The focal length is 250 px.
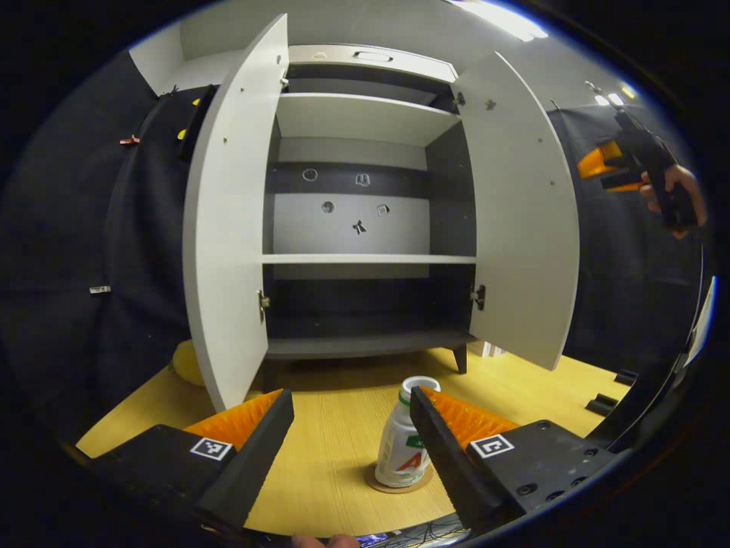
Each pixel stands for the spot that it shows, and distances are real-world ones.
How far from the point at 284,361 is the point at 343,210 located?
1.732ft

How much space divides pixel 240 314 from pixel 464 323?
500 millimetres

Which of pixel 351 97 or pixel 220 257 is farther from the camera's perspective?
pixel 351 97

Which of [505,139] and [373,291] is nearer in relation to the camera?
[505,139]

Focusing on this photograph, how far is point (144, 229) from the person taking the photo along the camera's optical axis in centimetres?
64.5

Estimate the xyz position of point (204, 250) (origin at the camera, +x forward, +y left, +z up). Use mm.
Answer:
(192, 149, 25)

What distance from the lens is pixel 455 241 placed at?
2.081ft

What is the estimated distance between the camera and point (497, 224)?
0.45m

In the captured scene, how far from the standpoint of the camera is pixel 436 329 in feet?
1.93

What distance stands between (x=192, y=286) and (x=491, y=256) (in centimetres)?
52.1

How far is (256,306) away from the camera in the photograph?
379 mm

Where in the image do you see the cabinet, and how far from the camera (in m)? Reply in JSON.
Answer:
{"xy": [366, 228], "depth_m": 0.737}

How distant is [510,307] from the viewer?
0.41 meters

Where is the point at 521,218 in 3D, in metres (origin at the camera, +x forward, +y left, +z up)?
(0.378, -0.295, 0.119)

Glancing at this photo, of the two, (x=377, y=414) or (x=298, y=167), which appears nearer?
(x=377, y=414)

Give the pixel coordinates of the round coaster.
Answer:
[382, 486]

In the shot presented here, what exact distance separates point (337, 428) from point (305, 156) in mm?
815

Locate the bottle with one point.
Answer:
[405,445]

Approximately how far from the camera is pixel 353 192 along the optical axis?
716 millimetres

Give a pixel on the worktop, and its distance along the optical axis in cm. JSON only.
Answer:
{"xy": [335, 449], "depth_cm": 30.3}

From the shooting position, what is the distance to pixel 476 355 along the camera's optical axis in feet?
2.12
